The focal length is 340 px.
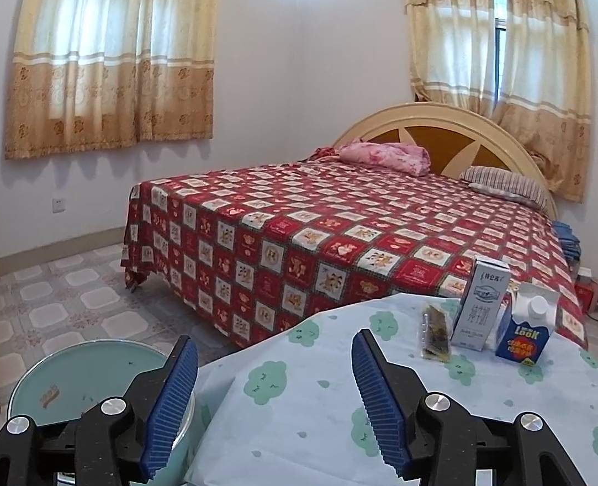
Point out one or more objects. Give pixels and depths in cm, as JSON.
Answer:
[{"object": "dark flat snack wrapper", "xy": [434, 334], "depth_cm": 44.3}, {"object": "tall white carton", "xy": [481, 304], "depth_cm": 42.7}, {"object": "white cap", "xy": [538, 306], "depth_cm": 38.5}]

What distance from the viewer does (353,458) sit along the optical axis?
0.883 feet

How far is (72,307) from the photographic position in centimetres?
138.6

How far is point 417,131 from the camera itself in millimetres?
2524

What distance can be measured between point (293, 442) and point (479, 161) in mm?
2543

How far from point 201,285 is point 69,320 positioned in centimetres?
74.5

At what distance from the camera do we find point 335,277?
2.660 ft

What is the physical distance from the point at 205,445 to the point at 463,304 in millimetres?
379

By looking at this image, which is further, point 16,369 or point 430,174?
point 430,174

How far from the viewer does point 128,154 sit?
2.09m

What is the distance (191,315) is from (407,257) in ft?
3.60

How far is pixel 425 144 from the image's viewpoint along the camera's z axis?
8.228 feet

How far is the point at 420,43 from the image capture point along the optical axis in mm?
2310

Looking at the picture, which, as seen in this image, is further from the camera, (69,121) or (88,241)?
(88,241)

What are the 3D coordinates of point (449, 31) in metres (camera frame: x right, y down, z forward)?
(1.231, -1.674, 2.141)

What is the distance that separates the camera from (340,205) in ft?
3.90

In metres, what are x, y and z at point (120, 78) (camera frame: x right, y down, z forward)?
(-1.119, -1.077, 1.789)

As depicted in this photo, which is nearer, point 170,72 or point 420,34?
point 170,72
